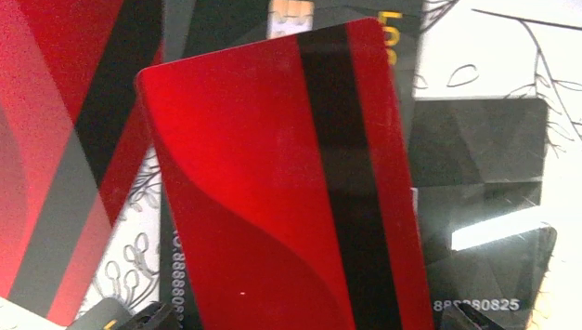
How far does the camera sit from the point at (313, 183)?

Roughly 8.6 cm.

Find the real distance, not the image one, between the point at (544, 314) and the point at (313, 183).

Roughly 6.6 cm.

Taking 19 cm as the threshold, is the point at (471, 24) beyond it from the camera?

No.

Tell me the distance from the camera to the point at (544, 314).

Roughly 9.4 cm.

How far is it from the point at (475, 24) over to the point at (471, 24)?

Roughly 0.1 cm.

